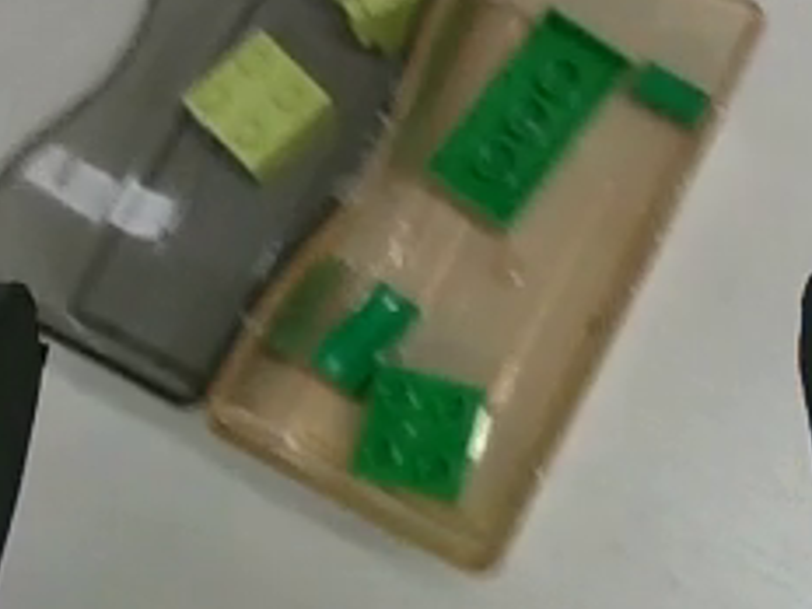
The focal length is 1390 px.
Query: Depth to the dark green plastic lego brick at (509, 141), please. Measure in cm. Just the number.
Result: 40.3
Query: i wonder if the dark green plastic lego brick at (509, 141) is wider than 1.2 centimeters
True or false?
Result: true
Query: Please tell me how long the dark green plastic lego brick at (509, 141) is. Measure in cm. Just the number.
Result: 6.3
